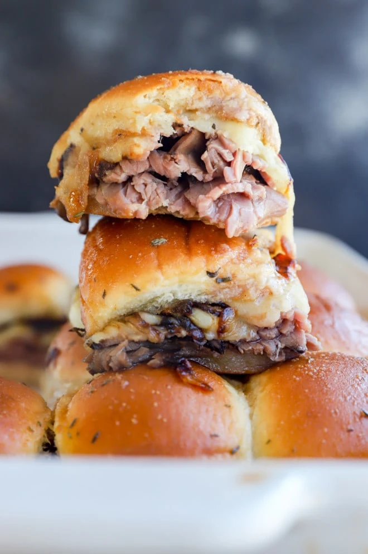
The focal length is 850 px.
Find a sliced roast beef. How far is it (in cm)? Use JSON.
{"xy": [197, 344], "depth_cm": 23.3}
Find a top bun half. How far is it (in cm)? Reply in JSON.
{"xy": [157, 119], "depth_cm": 22.8}
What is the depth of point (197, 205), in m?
0.23
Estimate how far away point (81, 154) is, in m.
0.24
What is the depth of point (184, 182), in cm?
23.6
